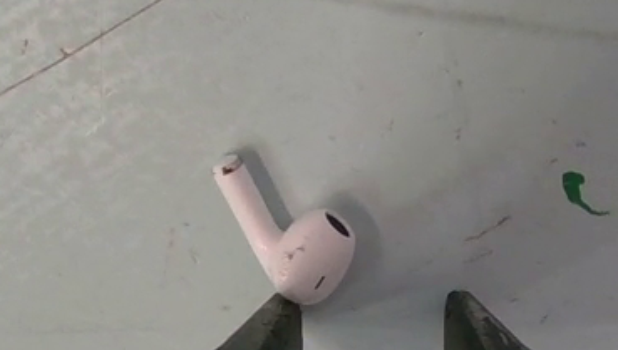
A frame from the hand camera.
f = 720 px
[request] Is the spot at pixel [553, 37] out past 21 centimeters from the camera? (yes/no)
[reply] no
[request] Depth estimate for the spot at pixel [118, 175], please. Report lengths in cm. Number only.
[reply] 14.2
[request] How far is the spot at pixel [231, 144] from me, looking through this camera in cm? Number only.
[reply] 13.6
[request] What depth does the camera see the spot at pixel [399, 287] at in cm? Number only.
[reply] 14.7
[request] What's the camera's distance to the spot at pixel [89, 287] in cm? Number only.
[reply] 15.5
[request] What is the depth value of the spot at pixel [352, 337] in cm? Number only.
[reply] 15.4
[request] What's the z-distance of the spot at pixel [372, 243] from the camera in cm? Number only.
[reply] 14.3
